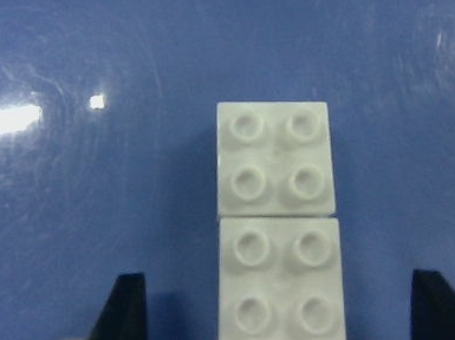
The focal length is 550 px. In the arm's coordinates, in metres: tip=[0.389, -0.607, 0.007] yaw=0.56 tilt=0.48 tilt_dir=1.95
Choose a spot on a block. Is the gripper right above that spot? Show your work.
Block: pixel (279, 262)
Spot straight below the gripper: (278, 298)
Offset right in the picture ~ -0.002 m
Offset up in the picture ~ 0.008 m
Picture right, in the arm's axes = (cos(yaw), sin(yaw)) = (cos(0.56), sin(0.56)) = (0.847, 0.531)
Picture up, in the arm's axes = (-sin(yaw), cos(yaw)) = (-0.531, 0.847)
Move = offset right * picture right + offset up * picture up = -0.002 * (0.847, 0.531) + 0.008 * (-0.531, 0.847) = (-0.006, 0.006) m
Target = tip + move = (0.389, -0.607) + (-0.006, 0.006) = (0.383, -0.601) m
Distance to move = sqrt((-0.006)**2 + 0.006**2) = 0.008 m
Lined up (within 0.02 m)? 0.008 < 0.02, so yes
